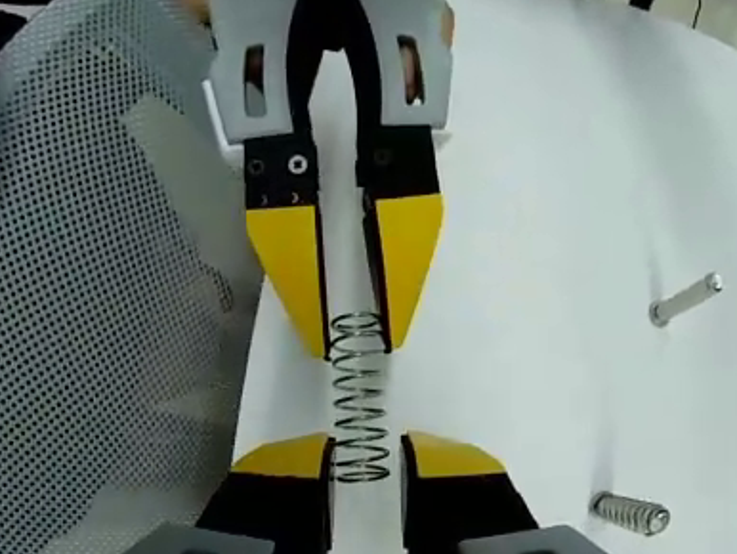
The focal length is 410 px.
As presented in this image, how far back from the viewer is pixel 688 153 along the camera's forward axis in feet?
0.828

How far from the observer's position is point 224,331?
0.292 metres

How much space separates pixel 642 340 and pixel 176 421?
0.984 ft

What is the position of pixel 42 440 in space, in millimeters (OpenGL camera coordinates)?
(-164, -86, -144)

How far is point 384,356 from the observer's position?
207 millimetres

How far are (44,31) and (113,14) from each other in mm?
38

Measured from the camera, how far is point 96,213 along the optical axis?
172 mm

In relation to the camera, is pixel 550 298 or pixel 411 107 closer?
pixel 411 107

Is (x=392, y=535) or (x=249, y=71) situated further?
(x=392, y=535)

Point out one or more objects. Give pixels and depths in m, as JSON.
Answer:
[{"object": "bare pin", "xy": [686, 298], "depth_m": 0.172}, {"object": "loaded pin", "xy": [629, 514], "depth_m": 0.133}]

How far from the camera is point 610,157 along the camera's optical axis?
0.251 meters

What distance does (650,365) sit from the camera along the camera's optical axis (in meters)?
0.195

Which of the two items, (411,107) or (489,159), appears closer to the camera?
(411,107)

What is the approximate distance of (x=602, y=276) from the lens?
21.8 centimetres

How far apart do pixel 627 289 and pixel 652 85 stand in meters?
0.229

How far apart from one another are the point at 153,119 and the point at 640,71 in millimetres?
414

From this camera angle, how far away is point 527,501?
174 millimetres

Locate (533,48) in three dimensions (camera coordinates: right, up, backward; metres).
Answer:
(0.149, 0.200, -0.297)
